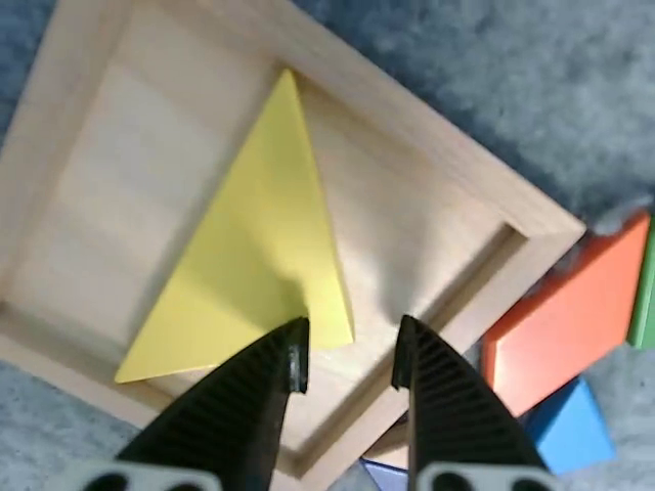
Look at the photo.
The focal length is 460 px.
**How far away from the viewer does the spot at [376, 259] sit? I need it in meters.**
0.12

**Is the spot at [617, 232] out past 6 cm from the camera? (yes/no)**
Yes

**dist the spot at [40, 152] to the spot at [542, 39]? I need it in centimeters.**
11

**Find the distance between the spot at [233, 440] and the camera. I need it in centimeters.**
8

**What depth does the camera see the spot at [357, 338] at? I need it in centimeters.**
13

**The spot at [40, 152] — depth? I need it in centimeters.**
10

